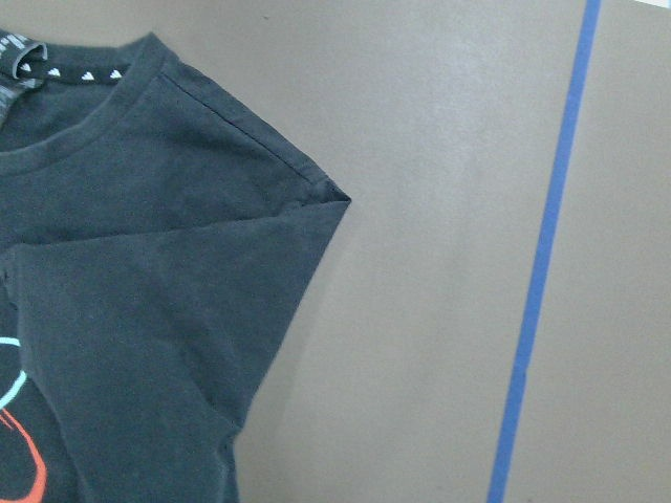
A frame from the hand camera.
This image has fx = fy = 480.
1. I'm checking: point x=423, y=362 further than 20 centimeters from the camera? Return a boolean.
true
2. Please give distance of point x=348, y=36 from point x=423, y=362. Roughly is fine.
22 centimeters
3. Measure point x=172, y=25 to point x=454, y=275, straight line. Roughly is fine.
25 centimeters
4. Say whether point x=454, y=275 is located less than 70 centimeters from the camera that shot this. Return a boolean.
true
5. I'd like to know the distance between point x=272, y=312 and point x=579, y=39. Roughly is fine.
28 centimeters
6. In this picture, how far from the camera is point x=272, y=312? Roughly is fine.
30 centimeters
